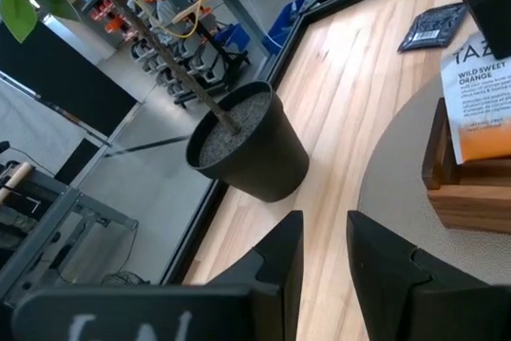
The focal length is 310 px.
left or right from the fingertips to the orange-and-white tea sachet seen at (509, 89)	right
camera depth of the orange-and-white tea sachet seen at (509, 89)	182 mm
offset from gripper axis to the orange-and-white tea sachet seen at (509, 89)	right by 116 mm, then up by 40 mm
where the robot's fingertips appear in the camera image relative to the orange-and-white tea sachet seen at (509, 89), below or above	below
